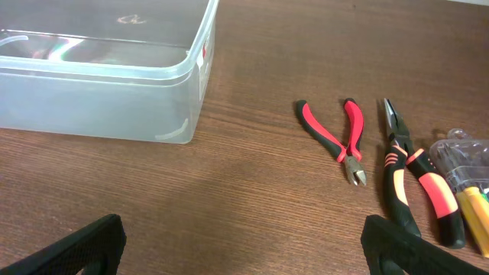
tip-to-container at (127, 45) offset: left: 0.16 m; up: 0.04 m; forward: 0.29 m
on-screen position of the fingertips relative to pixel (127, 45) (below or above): below
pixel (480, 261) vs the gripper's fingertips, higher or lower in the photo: lower
